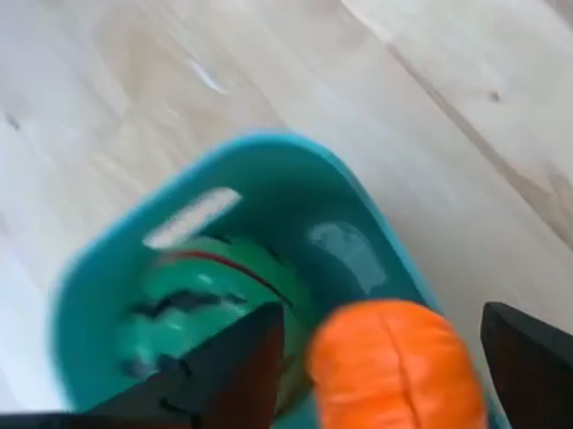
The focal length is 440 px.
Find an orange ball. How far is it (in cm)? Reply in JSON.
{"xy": [392, 372], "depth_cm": 8.9}
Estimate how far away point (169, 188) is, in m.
0.115
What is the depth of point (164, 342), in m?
0.119
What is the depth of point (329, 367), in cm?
9.5
